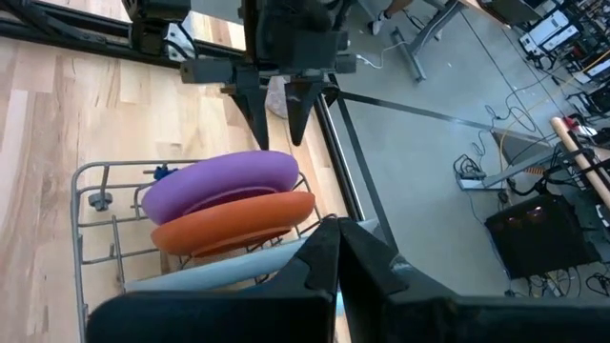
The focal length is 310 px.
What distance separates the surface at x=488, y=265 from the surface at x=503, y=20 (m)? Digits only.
1.80
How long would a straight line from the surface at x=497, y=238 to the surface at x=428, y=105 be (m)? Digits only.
1.21
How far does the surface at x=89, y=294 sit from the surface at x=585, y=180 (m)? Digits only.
2.29
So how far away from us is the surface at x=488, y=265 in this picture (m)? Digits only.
2.05
